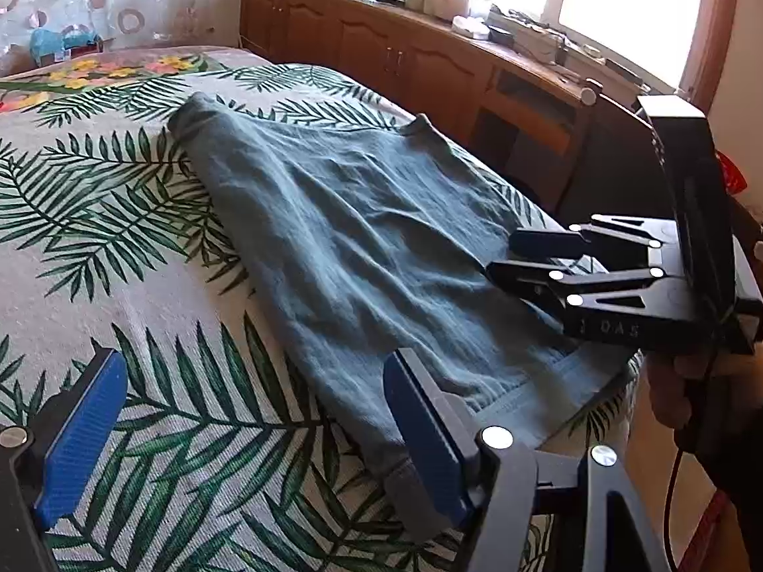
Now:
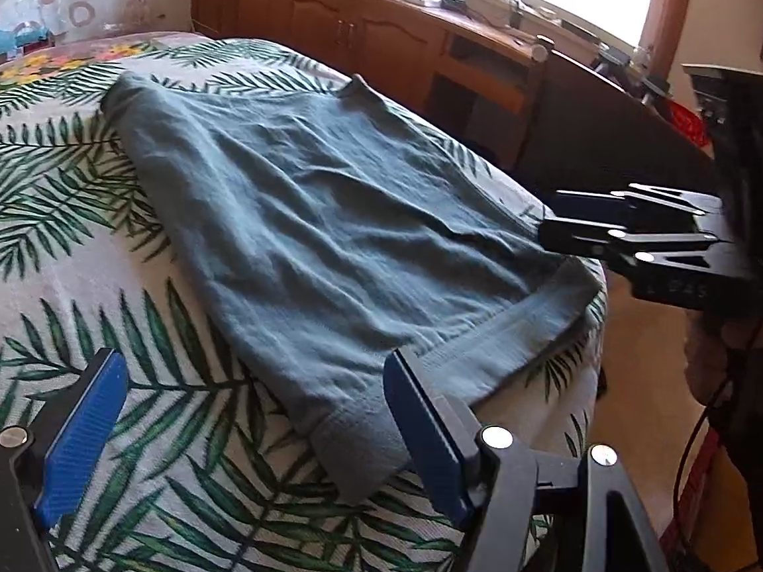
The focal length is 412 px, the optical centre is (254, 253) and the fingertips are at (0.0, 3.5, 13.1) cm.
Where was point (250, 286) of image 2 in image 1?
[331, 328]
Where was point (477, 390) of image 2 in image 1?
[534, 440]
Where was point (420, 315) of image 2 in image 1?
[483, 364]
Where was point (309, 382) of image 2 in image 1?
[389, 428]
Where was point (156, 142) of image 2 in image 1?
[232, 171]
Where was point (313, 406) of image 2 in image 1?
[392, 451]
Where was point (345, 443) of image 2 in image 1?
[420, 488]
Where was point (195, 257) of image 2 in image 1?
[277, 296]
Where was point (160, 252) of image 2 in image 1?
[237, 285]
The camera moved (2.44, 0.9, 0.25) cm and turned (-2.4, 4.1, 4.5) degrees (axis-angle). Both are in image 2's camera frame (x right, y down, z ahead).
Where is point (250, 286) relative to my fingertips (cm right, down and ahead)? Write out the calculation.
Same point in image 1: (331, 328)
Lens distortion: small
Corrected for the turn = (331, 328) rotated by (2.4, -4.1, -4.5) degrees = (305, 305)
Parallax in x = 305 - 250 = 55 px
Pixels from centre = 305 - 254 = 51 px
Depth = (focal length * move right - pixels from centre * move ahead) / parallax = (412 * 2.44 - 51 * 0.25) / 55 = (1005.28 - 12.75) / 55 = 992.53 / 55 = 18.0 cm
Right of the camera = (x - centre x) * depth / focal length = (250 - 254) * 18.0 / 412 = -0.2 cm
Down from the camera = (y - centre y) * depth / focal length = (286 - 253) * 18.0 / 412 = 1.4 cm
Offset = (right, down, depth) - fingertips = (-0.2, 1.4, 18.0) - (0.0, 3.5, 13.1) = (-0.2, -2.1, 4.9) cm
If I closed now, would that point be between the fingertips? no
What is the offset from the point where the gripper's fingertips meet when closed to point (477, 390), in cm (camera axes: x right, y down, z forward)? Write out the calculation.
Same point in image 1: (534, 440)
Lens distortion: too large to triangulate
Estimated depth ~ 14.5 cm
Right of the camera ~ 9.2 cm
Down from the camera ~ 5.7 cm
Offset = (right, down, depth) - fingertips = (9.2, 5.7, 14.5) - (0.0, 3.5, 13.1) = (9.2, 2.2, 1.4) cm
If I closed now, would that point be between the fingertips? no
